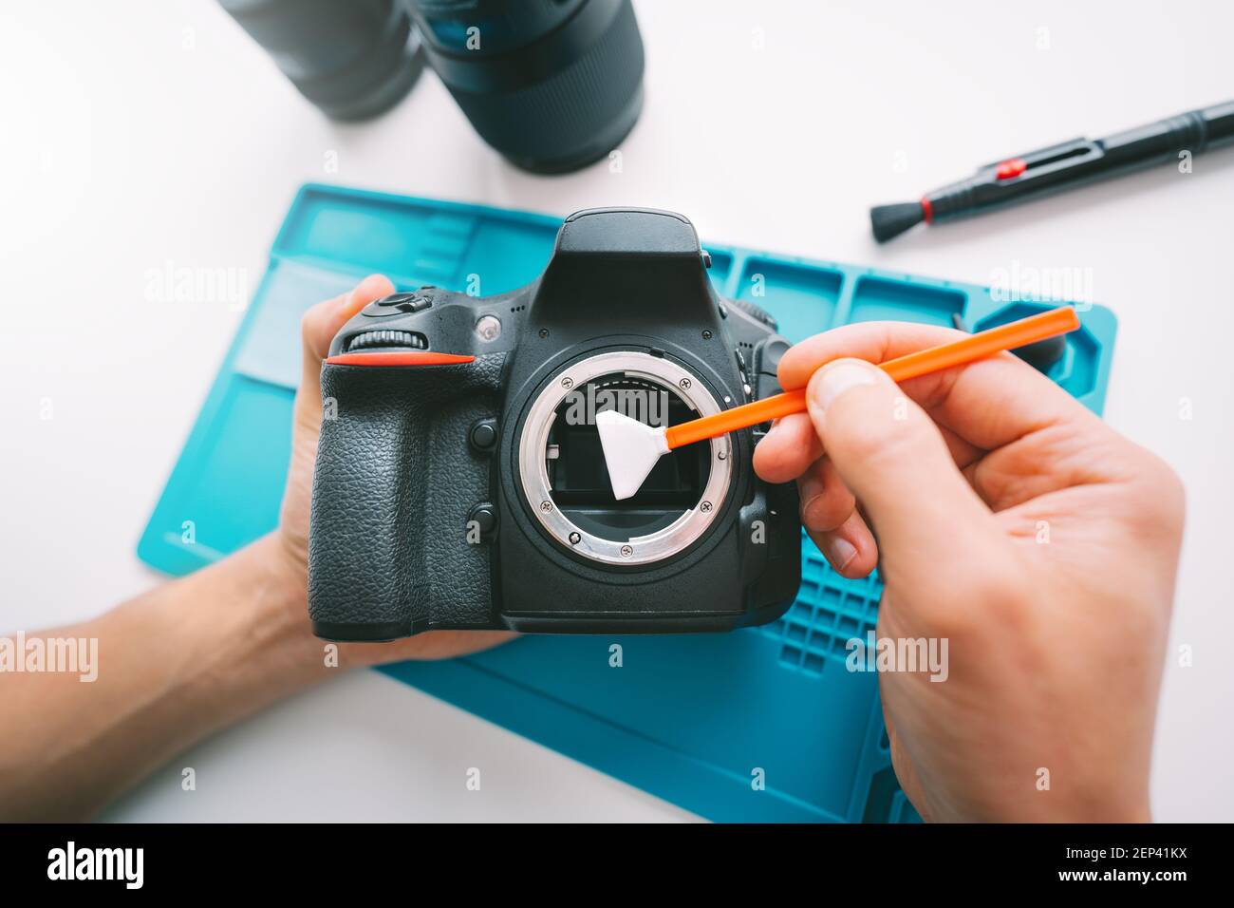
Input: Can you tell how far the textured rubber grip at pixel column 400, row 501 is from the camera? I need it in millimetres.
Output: Around 255 millimetres.
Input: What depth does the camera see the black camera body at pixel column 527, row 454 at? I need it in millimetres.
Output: 259 millimetres.
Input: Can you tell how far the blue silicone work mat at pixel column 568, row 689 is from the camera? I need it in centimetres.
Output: 34.1 centimetres, roughly.
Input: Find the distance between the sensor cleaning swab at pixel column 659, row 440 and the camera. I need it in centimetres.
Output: Looks like 25.2 centimetres.
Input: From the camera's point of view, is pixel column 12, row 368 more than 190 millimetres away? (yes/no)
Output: Yes
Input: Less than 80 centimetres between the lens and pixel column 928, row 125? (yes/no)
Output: Yes
